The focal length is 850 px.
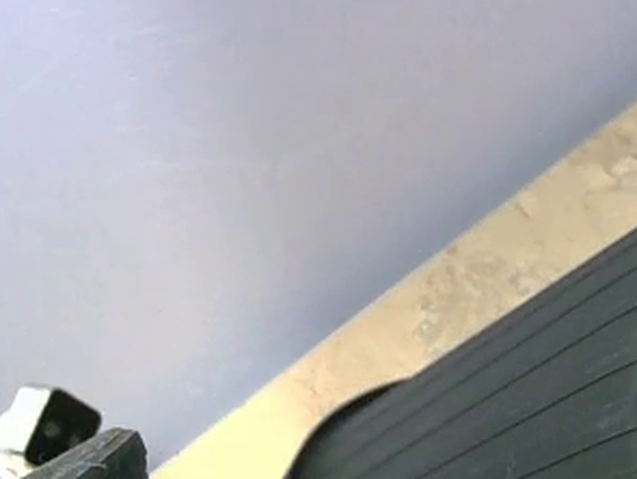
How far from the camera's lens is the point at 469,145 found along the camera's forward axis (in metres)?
0.698

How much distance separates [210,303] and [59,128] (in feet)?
0.600

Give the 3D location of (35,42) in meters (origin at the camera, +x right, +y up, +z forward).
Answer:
(-0.173, 0.120, 0.559)

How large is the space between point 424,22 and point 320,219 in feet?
0.553

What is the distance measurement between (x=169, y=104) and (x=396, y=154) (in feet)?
0.594

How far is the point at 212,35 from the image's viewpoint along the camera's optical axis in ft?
1.938

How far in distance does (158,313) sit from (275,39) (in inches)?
9.14

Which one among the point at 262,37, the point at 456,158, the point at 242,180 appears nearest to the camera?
the point at 262,37

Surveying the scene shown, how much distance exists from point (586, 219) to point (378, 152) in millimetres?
168

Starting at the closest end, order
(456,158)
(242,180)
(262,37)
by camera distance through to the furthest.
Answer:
(262,37) → (242,180) → (456,158)

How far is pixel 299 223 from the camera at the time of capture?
68.5cm

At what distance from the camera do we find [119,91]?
1.936 ft

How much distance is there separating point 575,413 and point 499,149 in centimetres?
53.0

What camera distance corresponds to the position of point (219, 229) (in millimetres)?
664

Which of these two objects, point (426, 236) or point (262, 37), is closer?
point (262, 37)

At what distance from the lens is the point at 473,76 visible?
66.9 centimetres

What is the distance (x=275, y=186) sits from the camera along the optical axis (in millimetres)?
661

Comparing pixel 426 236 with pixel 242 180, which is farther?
pixel 426 236

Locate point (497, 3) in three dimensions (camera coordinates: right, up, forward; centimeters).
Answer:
(13.4, 17.4, 64.5)

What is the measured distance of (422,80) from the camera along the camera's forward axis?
0.657 meters

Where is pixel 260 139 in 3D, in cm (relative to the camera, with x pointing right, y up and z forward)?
(-4.1, 7.1, 63.8)

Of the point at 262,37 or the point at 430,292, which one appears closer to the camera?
the point at 262,37

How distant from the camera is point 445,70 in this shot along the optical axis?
2.157ft
